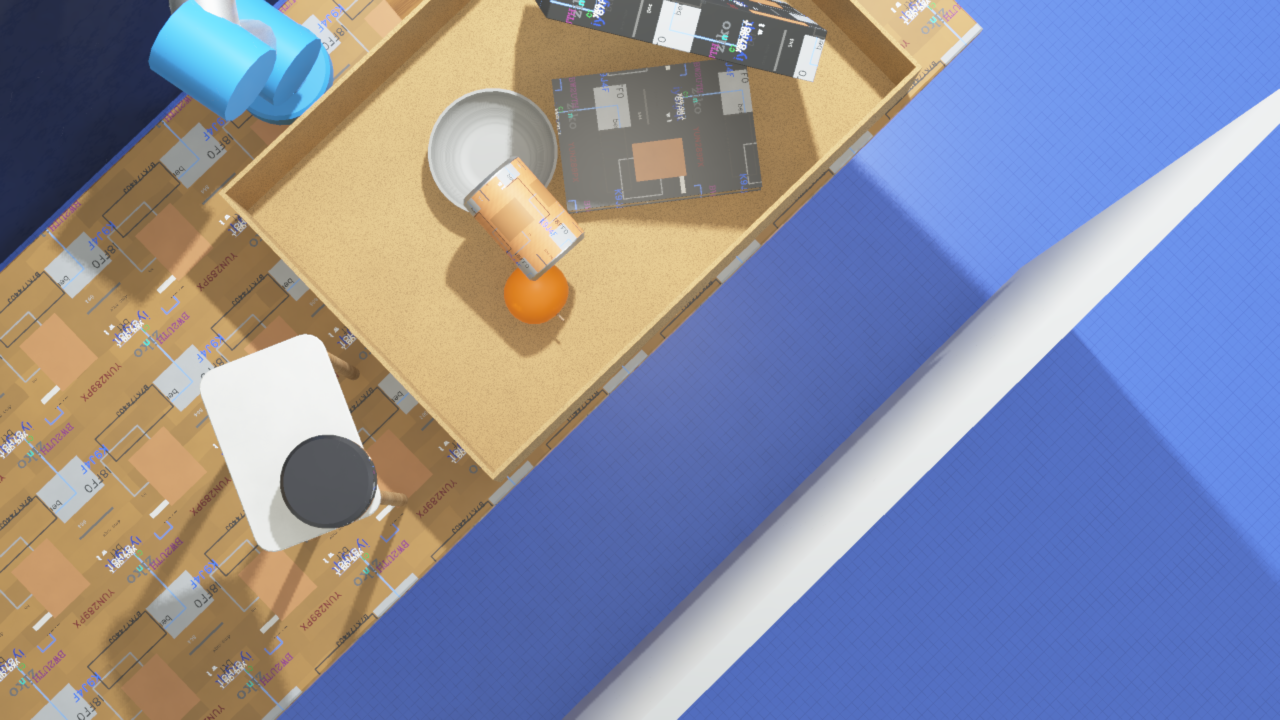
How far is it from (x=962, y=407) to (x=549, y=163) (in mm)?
633

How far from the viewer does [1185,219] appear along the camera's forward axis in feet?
9.723

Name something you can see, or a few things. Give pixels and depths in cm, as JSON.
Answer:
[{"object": "book", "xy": [656, 135], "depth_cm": 218.7}]

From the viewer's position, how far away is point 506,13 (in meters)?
2.221

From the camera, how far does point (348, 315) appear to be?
7.201 feet

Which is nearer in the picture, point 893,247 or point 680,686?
point 680,686

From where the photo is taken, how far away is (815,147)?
2209mm

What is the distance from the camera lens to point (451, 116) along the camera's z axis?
7.169 ft

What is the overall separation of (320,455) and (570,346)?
1.306ft

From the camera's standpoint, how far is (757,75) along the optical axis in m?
2.215

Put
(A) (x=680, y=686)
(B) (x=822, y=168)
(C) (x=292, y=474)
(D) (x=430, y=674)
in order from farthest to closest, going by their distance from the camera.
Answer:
1. (D) (x=430, y=674)
2. (B) (x=822, y=168)
3. (C) (x=292, y=474)
4. (A) (x=680, y=686)

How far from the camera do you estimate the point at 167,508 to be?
2.181m

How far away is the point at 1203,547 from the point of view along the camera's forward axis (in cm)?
292.6

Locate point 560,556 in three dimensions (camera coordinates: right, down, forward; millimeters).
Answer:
(-112, 277, 2926)

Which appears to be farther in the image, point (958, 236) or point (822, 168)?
point (958, 236)

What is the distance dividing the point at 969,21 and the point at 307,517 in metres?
0.898

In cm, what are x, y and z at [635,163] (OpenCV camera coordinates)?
(-0.5, -20.7, 218.5)

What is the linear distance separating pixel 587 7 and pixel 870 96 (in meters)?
0.405
